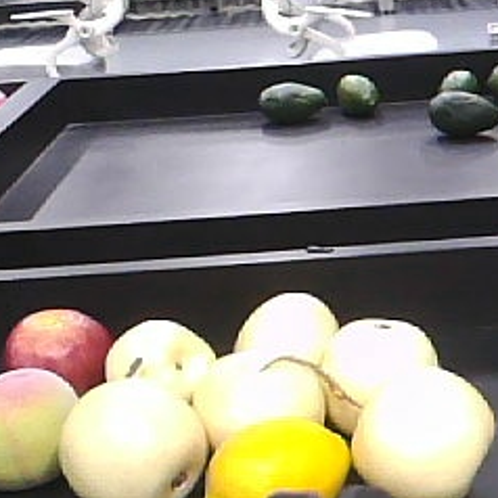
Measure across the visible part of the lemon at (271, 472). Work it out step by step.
Physical size ≈ 8.6 cm
Edge pixels: (206, 496), (346, 445)
Size in pixels = √((346 − 206)² + (496 − 445)²) = 149 px
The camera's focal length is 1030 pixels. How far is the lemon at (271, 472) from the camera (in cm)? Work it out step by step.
Distance from the camera = focal length × physical size ÷ size in pixels = 1030 × 8.6 ÷ 149 = 59.4 cm
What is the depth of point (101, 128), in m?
1.565
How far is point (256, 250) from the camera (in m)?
0.927
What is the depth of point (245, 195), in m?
1.208
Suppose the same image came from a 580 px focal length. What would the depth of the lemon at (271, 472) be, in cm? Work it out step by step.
Distance from the camera = focal length × physical size ÷ size in pixels = 580 × 8.6 ÷ 149 = 33.5 cm
